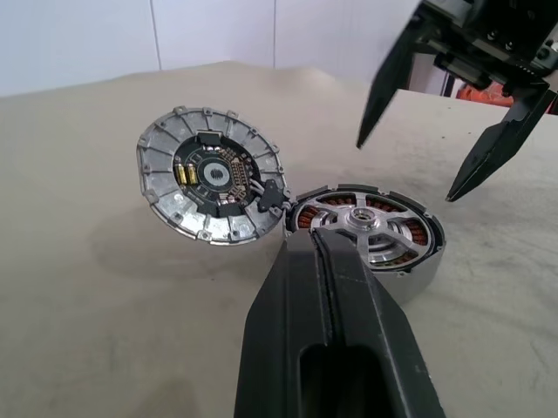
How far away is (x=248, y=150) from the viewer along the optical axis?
196 millimetres

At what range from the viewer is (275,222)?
19.8 cm

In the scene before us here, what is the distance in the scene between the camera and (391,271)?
16.4 centimetres

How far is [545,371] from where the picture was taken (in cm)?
13.8

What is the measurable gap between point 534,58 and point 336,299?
19.8 centimetres

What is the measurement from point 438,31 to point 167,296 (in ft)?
0.664

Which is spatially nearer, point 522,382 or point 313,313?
point 313,313

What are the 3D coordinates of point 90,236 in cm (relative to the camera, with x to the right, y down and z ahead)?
(-11.4, 1.5, 21.0)

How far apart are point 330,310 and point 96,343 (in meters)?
0.128

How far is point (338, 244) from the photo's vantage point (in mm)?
79

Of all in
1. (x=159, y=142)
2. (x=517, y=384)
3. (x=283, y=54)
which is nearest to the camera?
(x=517, y=384)

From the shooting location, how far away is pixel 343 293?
6.4cm

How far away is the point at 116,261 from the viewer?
0.624 ft

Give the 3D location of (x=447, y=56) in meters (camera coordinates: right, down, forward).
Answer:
(0.099, -0.090, 0.196)

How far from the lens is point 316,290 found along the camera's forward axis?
0.215 feet

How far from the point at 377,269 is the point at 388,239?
26 millimetres

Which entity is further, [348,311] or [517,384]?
[517,384]

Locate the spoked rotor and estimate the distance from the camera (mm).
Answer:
[364, 225], 184 mm
